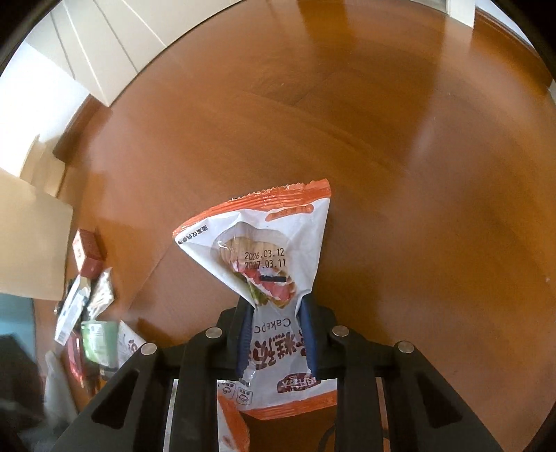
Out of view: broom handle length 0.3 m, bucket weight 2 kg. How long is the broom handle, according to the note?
0.3 m
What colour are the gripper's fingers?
Black
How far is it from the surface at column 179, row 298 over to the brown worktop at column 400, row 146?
22.5 cm.
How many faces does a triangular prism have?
A triangular prism has five faces.
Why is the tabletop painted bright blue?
It isn't blue; it's brown.
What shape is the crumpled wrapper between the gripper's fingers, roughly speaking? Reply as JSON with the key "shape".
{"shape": "irregular strip, pinched in the middle"}
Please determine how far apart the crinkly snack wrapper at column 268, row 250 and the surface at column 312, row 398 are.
9.0 cm.
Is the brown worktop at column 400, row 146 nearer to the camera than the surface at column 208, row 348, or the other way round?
The surface at column 208, row 348.
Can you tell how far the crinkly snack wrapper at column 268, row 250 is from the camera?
10.3 cm.
